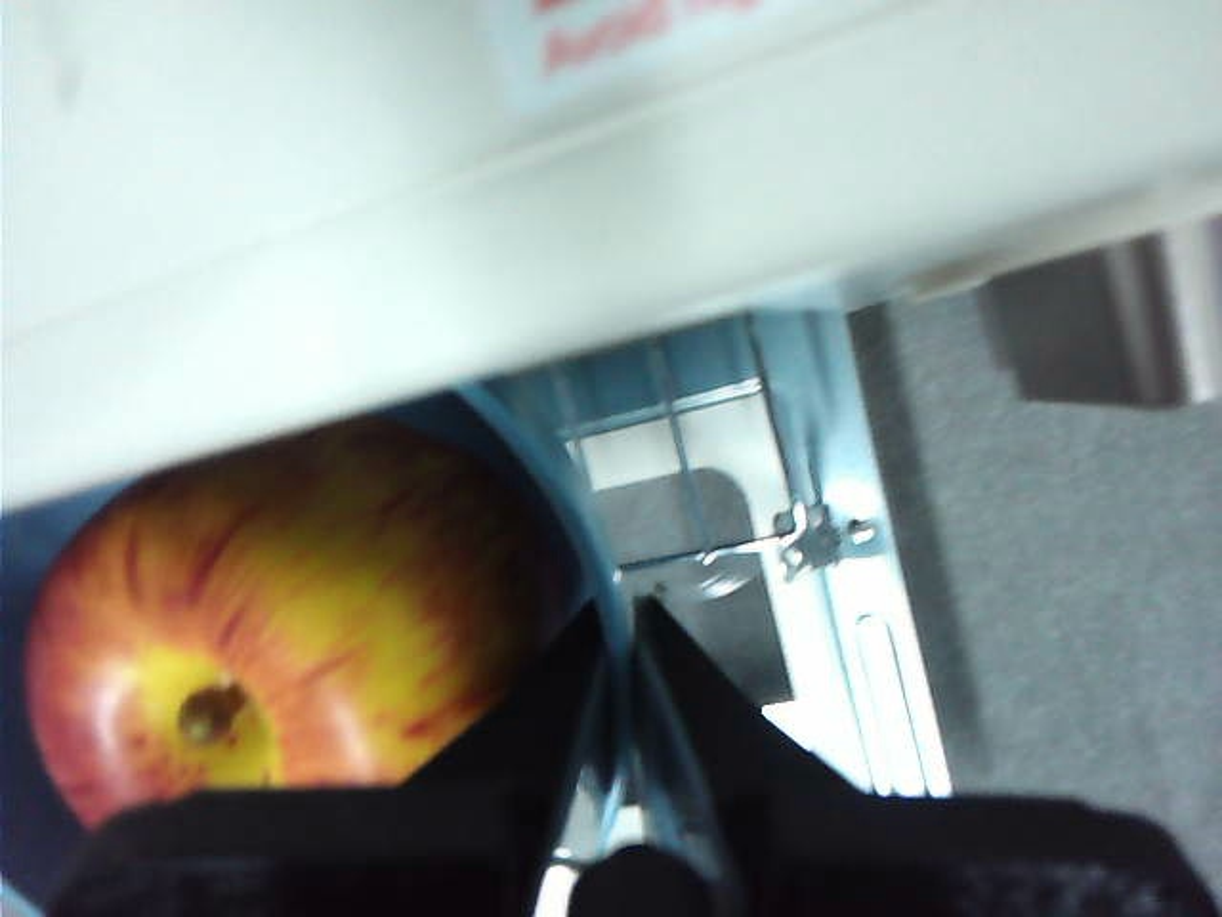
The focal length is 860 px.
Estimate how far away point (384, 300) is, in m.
0.058
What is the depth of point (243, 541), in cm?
10.7
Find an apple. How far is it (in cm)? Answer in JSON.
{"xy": [291, 612], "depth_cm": 10.5}
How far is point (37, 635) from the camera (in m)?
0.116
